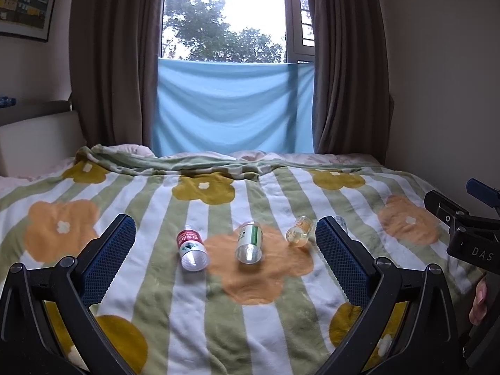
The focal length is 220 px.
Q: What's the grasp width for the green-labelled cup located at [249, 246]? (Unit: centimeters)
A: 6.2 centimeters.
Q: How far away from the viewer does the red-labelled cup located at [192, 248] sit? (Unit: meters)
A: 0.470 meters.
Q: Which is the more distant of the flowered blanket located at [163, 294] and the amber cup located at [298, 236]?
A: The amber cup.
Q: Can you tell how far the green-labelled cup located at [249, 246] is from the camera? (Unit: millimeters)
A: 495 millimeters.
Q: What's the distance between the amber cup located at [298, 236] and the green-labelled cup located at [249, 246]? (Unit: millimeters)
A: 155 millimeters.
